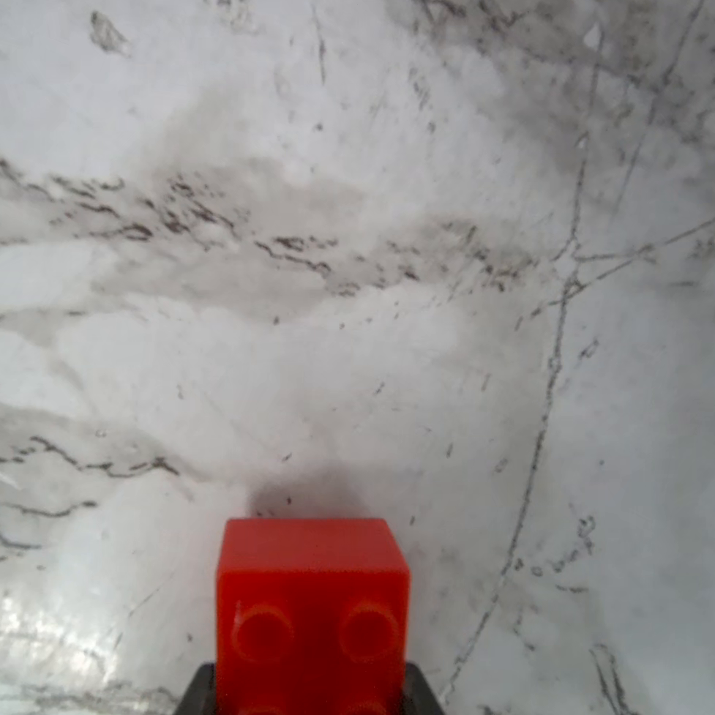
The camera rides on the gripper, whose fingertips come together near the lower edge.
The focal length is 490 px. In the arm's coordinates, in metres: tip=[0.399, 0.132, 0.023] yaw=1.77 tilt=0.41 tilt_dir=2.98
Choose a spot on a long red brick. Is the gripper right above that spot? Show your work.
Long red brick: pixel (313, 577)
Going straight down, the gripper lands at: (313, 696)
Gap right in the image ≈ -0.002 m
Gap up in the image ≈ 0.028 m
Image right, in the arm's axes = (cos(yaw), sin(yaw)) = (cos(1.77), sin(1.77)) = (-0.198, 0.980)
Image up, in the arm's axes = (-sin(yaw), cos(yaw)) = (-0.980, -0.198)
Move = gap right × image right + gap up × image up = -0.002 × (-0.198, 0.980) + 0.028 × (-0.980, -0.198) = (-0.027, -0.008) m
New position = tip + move = (0.399, 0.132) + (-0.027, -0.008) = (0.372, 0.124) m
Distance to move = √((-0.027)² + (-0.008)²) = 0.028 m
Lined up (within 0.02 m)? 0.028 ≥ 0.02, so no
